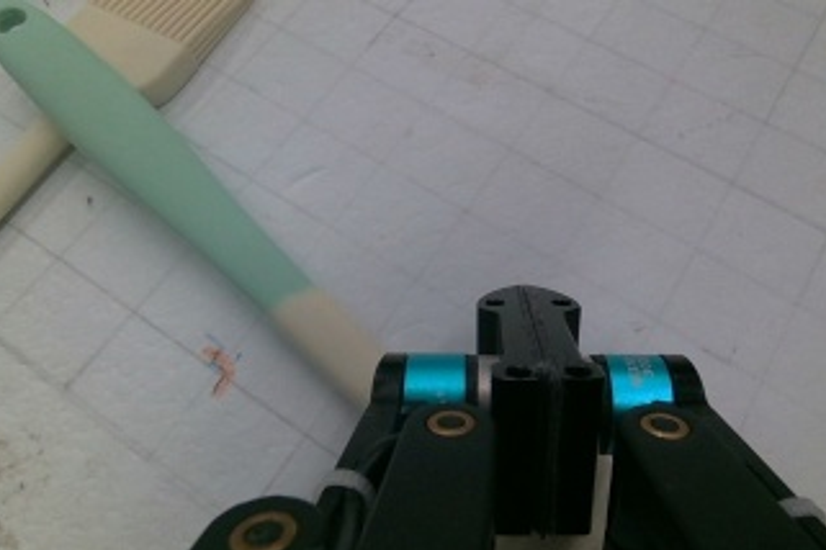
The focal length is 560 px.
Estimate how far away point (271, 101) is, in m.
0.137
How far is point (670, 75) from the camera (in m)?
0.139
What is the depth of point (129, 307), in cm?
11.9
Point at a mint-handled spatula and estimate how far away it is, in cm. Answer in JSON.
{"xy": [106, 119], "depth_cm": 12.5}
